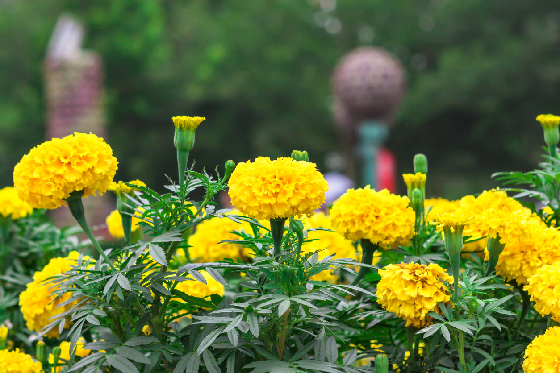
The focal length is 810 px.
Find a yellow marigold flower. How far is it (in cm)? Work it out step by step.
Pixel: (64, 170)
Opposite edges: (14, 185), (112, 154)
Span in pixels = √((112 − 14)² + (185 − 154)²) = 103 px
Physical span ≈ 7.8 cm
Distance = focal length × physical span ÷ span in pixels = 810 × 7.8 ÷ 103 = 61.3 cm
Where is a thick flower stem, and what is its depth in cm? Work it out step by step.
Pixel: (82, 221)
Opposite edges: (70, 193), (114, 271)
Span in pixels = √((114 − 70)² + (271 − 193)²) = 90 px
Physical span ≈ 6.9 cm
Distance = focal length × physical span ÷ span in pixels = 810 × 6.9 ÷ 90 = 62.1 cm
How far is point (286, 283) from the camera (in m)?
0.587
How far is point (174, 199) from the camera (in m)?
0.624
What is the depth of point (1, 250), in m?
0.857
